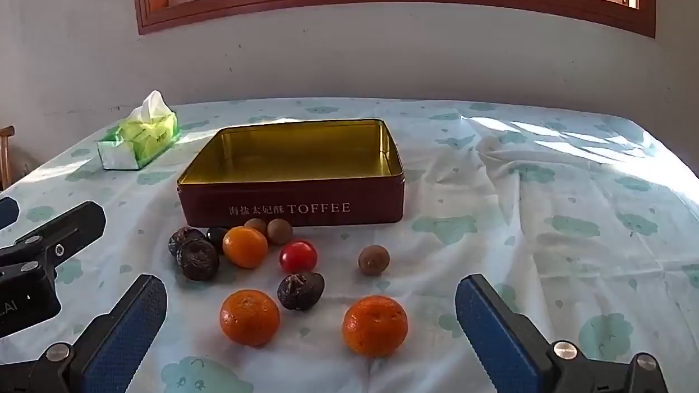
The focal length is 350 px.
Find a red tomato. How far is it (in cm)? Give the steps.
Location: (298, 256)
Endpoints: (279, 260), (317, 253)
Span in the image = sqrt((317 - 279)^2 + (260 - 253)^2) = 39 px
Real span: about 3.1 cm
Distance = focal length * real span / span in the image = 350 * 3.1 / 39 = 27.8 cm
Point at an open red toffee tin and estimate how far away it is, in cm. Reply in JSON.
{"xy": [291, 209], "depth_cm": 33.9}
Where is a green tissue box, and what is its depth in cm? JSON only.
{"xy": [139, 138], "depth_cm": 50.7}
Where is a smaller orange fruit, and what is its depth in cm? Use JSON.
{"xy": [244, 246], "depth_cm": 28.7}
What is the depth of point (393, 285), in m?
0.260
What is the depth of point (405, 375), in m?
0.186
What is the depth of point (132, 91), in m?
1.076
